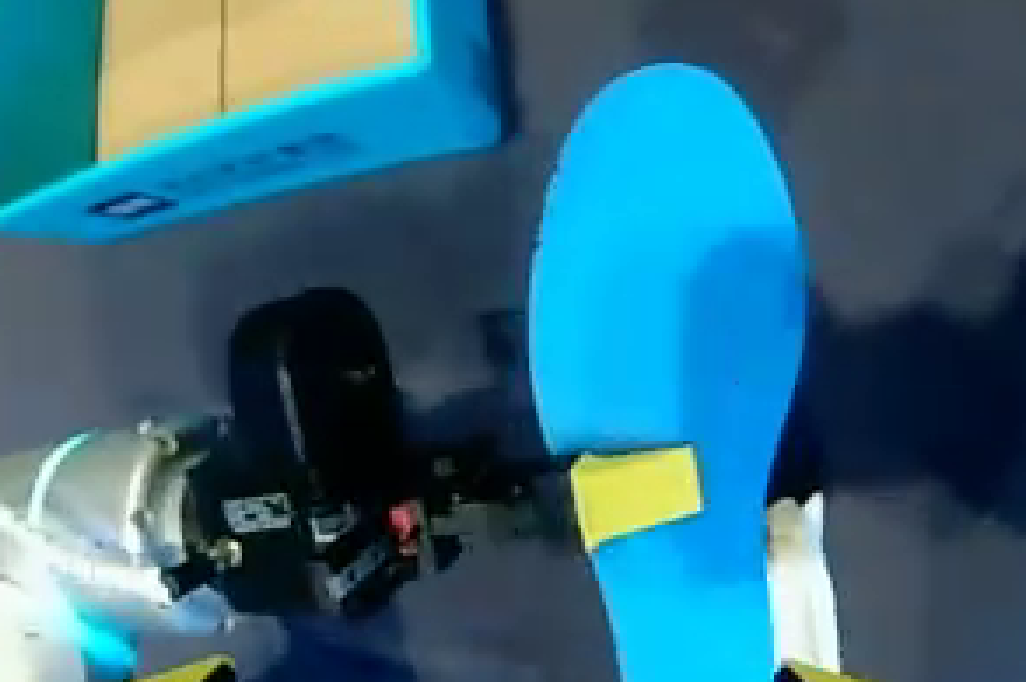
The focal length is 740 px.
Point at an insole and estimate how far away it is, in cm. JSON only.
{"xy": [667, 368], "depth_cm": 22.6}
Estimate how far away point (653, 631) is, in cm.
25.3
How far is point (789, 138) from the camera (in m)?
0.42
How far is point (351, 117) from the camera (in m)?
0.38
